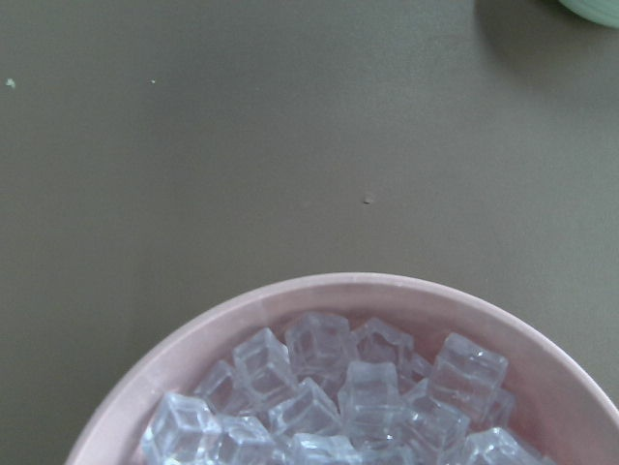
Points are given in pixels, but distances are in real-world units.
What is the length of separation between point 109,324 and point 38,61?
0.16m

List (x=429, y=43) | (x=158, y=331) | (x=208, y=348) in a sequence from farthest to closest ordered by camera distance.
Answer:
(x=429, y=43), (x=158, y=331), (x=208, y=348)

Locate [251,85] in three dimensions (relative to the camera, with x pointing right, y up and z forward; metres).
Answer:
(-0.034, 0.085, 0.261)

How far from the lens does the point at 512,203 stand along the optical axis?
0.25m

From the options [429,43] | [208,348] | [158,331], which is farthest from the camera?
[429,43]

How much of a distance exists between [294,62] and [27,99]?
158mm

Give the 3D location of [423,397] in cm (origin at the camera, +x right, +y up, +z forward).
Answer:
(4.6, -6.9, 18.5)

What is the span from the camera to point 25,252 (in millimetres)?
249

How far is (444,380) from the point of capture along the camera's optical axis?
0.600 ft

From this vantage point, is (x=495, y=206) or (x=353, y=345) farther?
(x=495, y=206)

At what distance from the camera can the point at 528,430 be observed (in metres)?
0.19

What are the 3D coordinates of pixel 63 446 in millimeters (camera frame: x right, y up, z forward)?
(-131, -113, 235)

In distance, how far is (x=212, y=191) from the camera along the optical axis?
25.3cm

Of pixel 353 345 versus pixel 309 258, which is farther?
pixel 309 258

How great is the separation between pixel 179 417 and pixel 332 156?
154 mm

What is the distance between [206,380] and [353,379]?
6.2 centimetres

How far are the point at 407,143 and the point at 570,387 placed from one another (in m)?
0.15

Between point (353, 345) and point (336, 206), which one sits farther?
point (336, 206)

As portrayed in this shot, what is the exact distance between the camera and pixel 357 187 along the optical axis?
0.829 feet

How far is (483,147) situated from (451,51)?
60 mm

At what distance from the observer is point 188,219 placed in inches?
9.89

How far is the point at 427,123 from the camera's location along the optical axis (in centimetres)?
25.7

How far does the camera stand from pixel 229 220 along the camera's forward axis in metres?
0.25
